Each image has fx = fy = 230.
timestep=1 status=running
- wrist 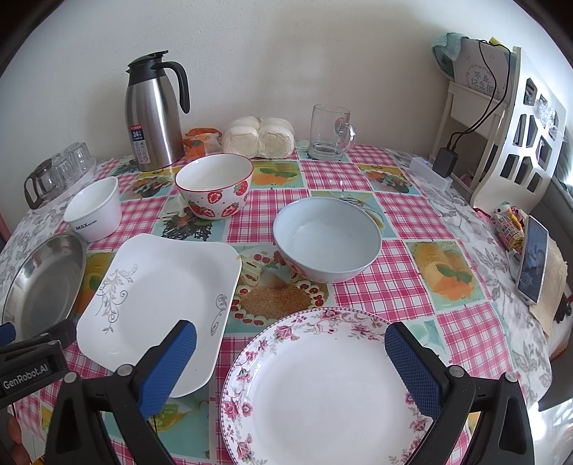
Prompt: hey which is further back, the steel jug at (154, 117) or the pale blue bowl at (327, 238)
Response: The steel jug

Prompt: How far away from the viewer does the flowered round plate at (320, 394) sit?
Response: About 153 mm

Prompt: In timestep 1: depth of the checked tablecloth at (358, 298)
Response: About 232 mm

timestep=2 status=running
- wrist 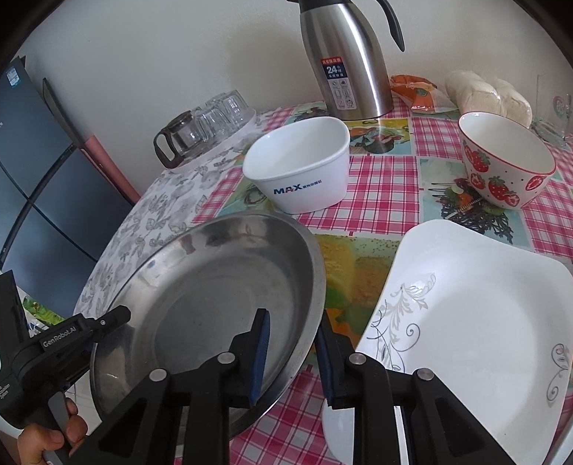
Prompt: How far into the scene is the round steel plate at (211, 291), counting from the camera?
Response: About 184 mm

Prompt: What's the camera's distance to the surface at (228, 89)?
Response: About 543 mm

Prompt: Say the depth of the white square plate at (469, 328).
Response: About 102 mm

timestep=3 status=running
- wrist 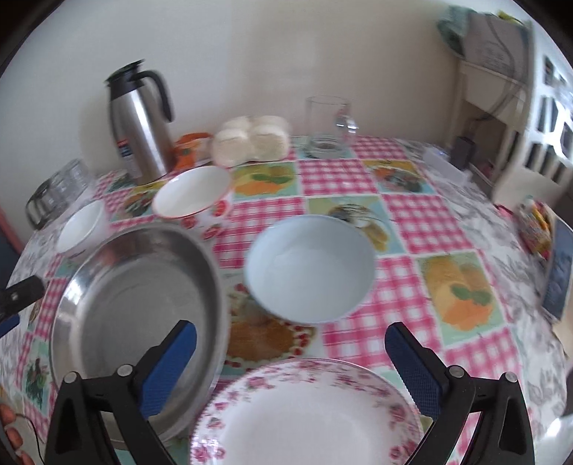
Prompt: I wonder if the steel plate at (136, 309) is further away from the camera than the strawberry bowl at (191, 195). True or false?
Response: False

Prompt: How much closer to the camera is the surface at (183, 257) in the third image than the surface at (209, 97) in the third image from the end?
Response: 285 mm

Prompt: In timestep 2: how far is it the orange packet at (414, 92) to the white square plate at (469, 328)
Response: About 348 mm

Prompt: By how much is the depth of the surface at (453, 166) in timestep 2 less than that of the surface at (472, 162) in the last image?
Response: 296 mm

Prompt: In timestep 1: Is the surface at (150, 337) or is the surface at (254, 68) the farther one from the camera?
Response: The surface at (254, 68)

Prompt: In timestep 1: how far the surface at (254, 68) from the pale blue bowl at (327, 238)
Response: About 488 mm

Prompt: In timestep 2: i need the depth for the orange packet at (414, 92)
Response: About 272 mm

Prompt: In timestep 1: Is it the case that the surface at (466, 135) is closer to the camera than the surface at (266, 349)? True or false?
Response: False

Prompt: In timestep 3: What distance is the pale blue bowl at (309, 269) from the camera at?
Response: About 220 mm

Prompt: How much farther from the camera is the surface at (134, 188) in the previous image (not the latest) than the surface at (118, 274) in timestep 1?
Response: 1041 mm

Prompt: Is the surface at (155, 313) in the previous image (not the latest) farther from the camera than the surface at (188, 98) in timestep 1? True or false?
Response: False

